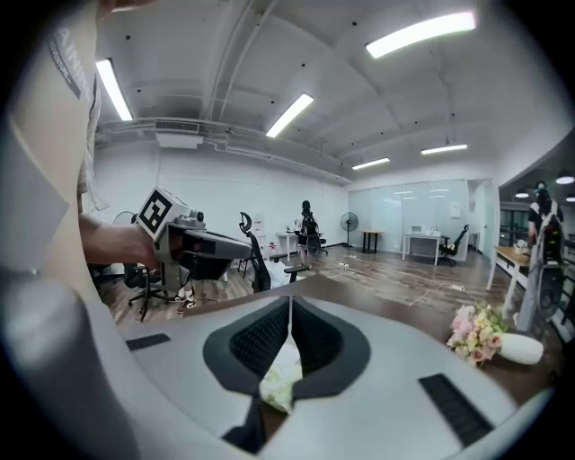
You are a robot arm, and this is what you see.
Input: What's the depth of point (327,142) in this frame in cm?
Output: 400
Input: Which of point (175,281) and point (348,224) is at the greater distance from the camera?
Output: point (348,224)
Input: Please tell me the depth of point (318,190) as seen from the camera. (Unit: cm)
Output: 478
